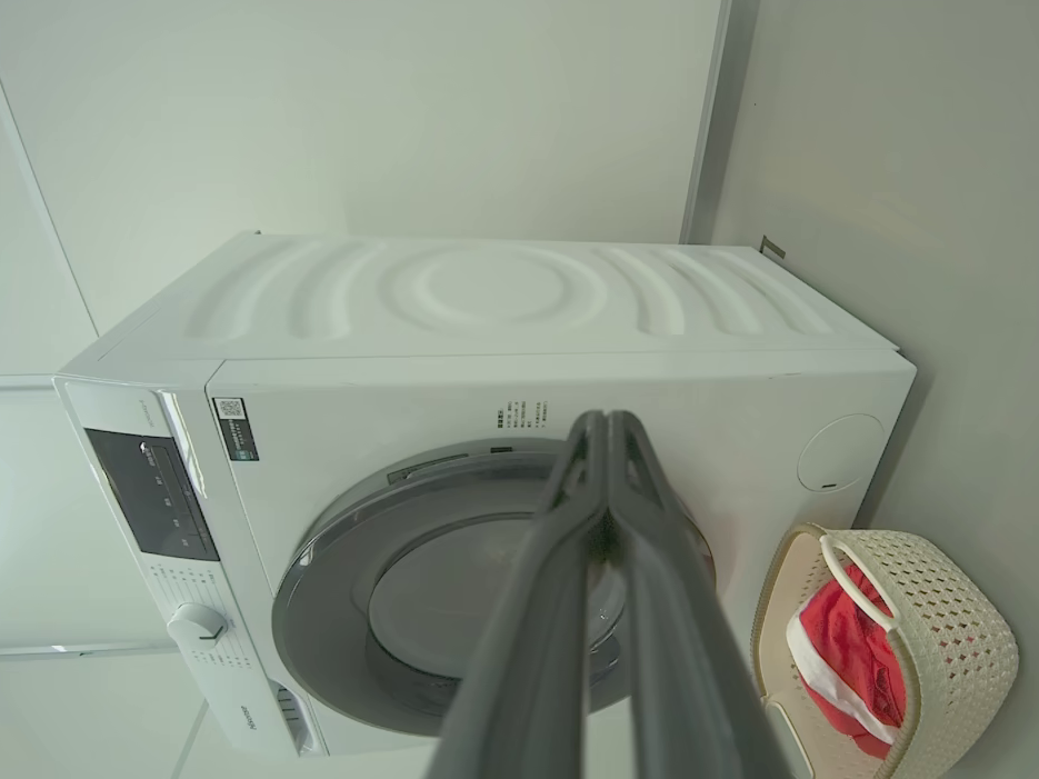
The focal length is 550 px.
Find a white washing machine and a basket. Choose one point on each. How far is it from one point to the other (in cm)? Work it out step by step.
White washing machine: at (328, 402), depth ≈ 46.2 cm
Basket: at (950, 636), depth ≈ 45.2 cm
Difference in the image plane ≈ 56.4 cm
Depth difference = 46.2 - 45.2 = 1.0 cm
Straight-line distance = √(difference in the image plane² + depth difference²) = √(56.4² + 1.0²) = 56.4 cm
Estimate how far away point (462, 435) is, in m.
0.50
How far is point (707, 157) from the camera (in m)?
0.96
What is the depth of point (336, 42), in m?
0.80
